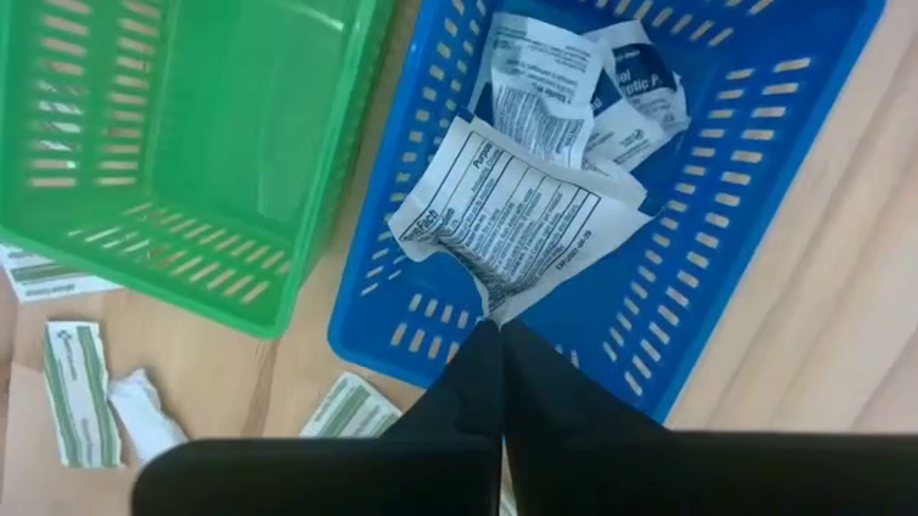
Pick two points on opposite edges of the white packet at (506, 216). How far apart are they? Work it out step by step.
Actual size ≈ 4.2 cm
Opposite edges: (432, 162), (580, 271)
Size in pixels = sqrt((580 - 432)^2 + (271 - 162)^2) = 184 px
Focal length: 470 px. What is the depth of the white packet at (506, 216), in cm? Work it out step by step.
Depth = focal length * actual size / size in pixels = 470 * 4.2 / 184 = 10.7 cm
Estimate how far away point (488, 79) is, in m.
0.179
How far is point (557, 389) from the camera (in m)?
0.071
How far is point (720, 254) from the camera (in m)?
0.143
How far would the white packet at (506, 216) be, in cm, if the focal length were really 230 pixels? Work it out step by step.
Depth = focal length * actual size / size in pixels = 230 * 4.2 / 184 = 5.2 cm
